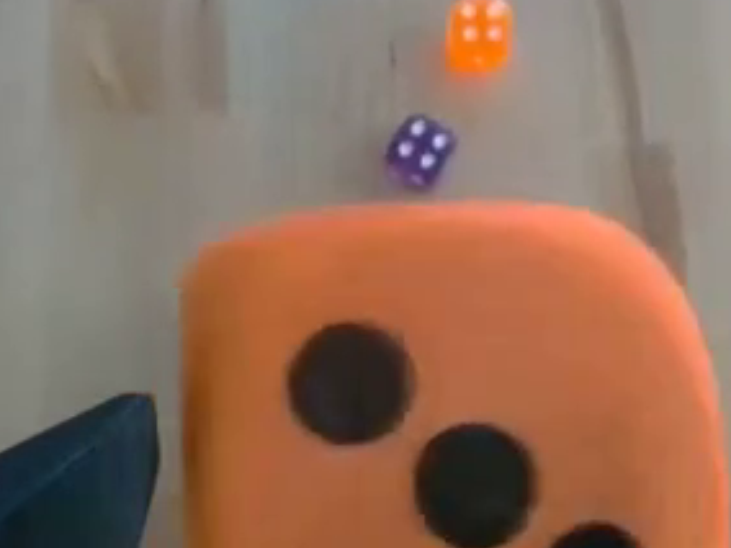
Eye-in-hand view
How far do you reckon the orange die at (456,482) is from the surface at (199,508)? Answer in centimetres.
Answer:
Around 3.3 centimeters.
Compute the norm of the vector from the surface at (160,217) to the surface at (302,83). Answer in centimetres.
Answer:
I'd say 4.9 centimeters.
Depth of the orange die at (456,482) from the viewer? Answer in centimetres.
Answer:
It's roughly 10.8 centimeters from the lens.
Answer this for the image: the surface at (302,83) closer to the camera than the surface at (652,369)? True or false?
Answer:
false
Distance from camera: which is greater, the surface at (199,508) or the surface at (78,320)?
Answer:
The surface at (78,320), by depth.
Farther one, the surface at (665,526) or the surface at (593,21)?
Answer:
The surface at (593,21) is further away.
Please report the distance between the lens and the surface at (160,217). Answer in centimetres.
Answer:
Looks like 20.5 centimeters.
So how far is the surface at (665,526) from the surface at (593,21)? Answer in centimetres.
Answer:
It comes to 14.9 centimeters.
